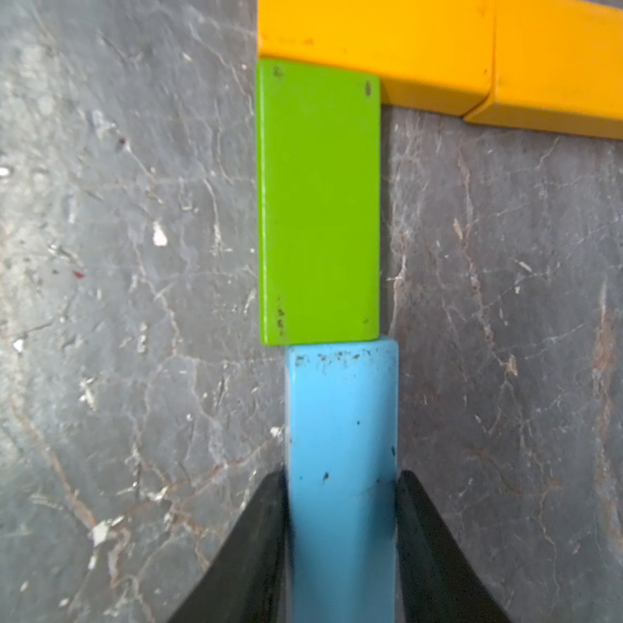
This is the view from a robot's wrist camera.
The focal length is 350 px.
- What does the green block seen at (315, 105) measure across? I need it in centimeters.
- My estimate is 2.9 centimeters.
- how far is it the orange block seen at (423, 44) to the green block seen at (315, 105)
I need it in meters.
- Around 0.033 meters, point to point.
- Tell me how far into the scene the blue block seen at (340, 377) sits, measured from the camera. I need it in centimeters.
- Depth: 8.4 centimeters.
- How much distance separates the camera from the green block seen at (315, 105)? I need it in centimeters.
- I'd estimate 8.1 centimeters.
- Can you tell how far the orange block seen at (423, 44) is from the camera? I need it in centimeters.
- 8.7 centimeters.
